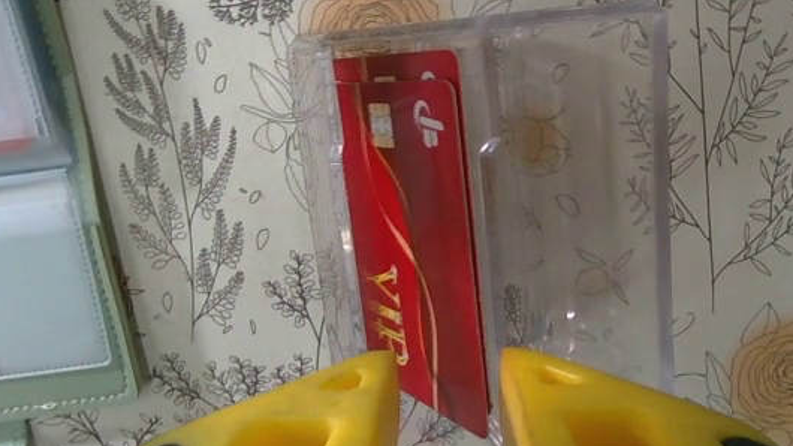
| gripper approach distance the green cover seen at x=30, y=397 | 6.0 cm |
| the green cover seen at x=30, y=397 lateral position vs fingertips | 12.7 cm to the left |
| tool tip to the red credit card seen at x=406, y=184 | 5.4 cm |
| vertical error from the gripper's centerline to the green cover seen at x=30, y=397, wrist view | 7.1 cm down |
